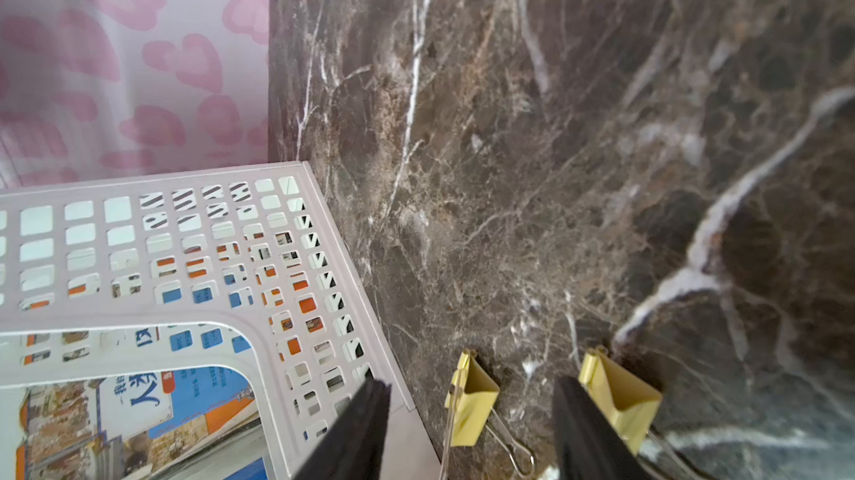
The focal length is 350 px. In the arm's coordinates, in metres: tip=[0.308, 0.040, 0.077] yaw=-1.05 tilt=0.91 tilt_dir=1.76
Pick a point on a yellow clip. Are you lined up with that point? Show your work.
Yellow clip: at (622, 395)
Spot straight below the gripper: (599, 317)
Gap right in the picture ≈ 0.017 m
Gap up in the picture ≈ -0.017 m
Picture right, in the arm's axes = (cos(yaw), sin(yaw)) = (cos(-1.05), sin(-1.05)) = (0.498, -0.867)
Picture up, in the arm's axes = (-sin(yaw), cos(yaw)) = (0.867, 0.498)
Move = gap right × picture right + gap up × picture up = 0.017 × (0.498, -0.867) + (-0.017) × (0.867, 0.498) = (-0.006, -0.023) m
Target = tip + move = (0.308, 0.040) + (-0.006, -0.023) = (0.302, 0.017) m
Distance to move = √((-0.006)² + (-0.023)²) = 0.024 m
Lined up (within 0.02 m)? 0.024 ≥ 0.02, so no
